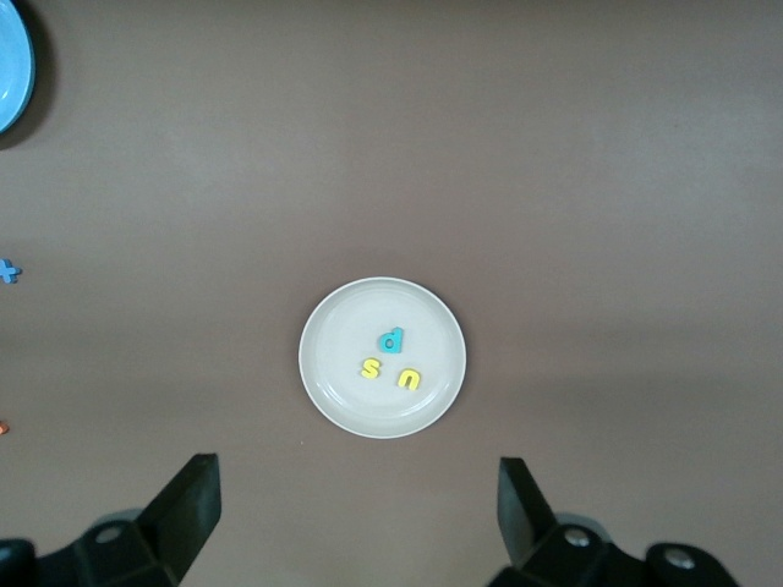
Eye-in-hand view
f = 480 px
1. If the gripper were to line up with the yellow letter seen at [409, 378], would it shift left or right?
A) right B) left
A) right
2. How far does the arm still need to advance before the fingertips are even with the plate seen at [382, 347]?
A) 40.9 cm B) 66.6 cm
A) 40.9 cm
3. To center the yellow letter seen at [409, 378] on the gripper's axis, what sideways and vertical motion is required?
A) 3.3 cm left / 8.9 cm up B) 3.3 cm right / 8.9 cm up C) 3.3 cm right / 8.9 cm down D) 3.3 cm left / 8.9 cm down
C) 3.3 cm right / 8.9 cm down
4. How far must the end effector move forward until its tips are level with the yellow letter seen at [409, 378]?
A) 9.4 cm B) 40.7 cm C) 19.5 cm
B) 40.7 cm
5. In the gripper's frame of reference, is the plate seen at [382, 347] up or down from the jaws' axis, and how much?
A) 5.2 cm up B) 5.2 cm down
B) 5.2 cm down
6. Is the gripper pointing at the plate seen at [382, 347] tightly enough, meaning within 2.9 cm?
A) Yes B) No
B) No
